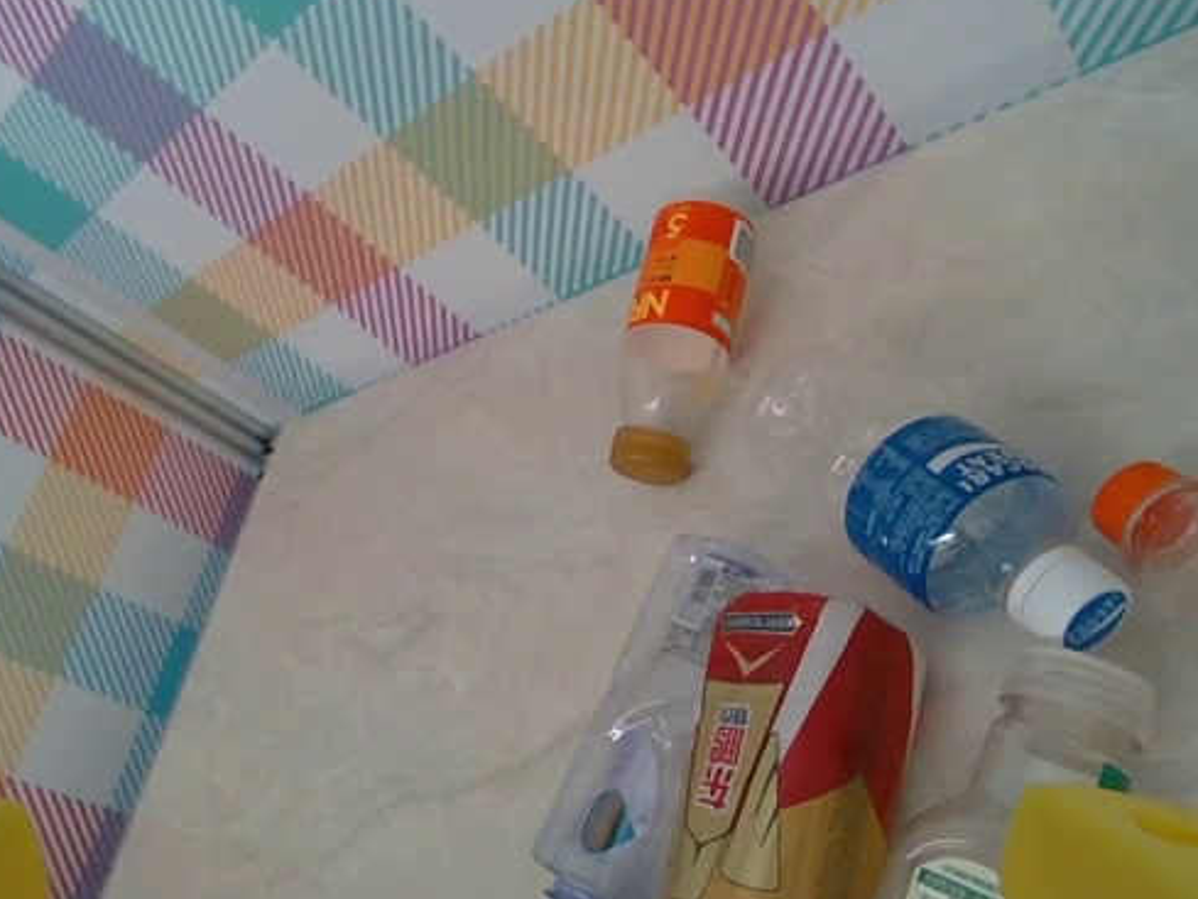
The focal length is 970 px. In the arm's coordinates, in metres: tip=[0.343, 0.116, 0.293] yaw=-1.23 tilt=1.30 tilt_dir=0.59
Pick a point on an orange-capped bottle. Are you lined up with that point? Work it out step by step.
Orange-capped bottle: pixel (1147, 505)
Going straight down, the gripper lands: below the picture
Gap right in the picture ≈ 0.060 m
Gap up in the picture ≈ 0.166 m
Picture right, in the arm's axes = (cos(yaw), sin(yaw)) = (cos(-1.23), sin(-1.23)) = (0.334, -0.942)
Picture up, in the arm's axes = (-sin(yaw), cos(yaw)) = (0.942, 0.334)
Move = gap right × picture right + gap up × picture up = 0.060 × (0.334, -0.942) + 0.166 × (0.942, 0.334) = (0.176, -0.001) m
Goal = tip + move = (0.343, 0.116) + (0.176, -0.001) = (0.519, 0.115) m
Length of the move = √(0.176² + (-0.001)²) = 0.176 m
Lined up (within 0.02 m)? 0.176 ≥ 0.02, so no
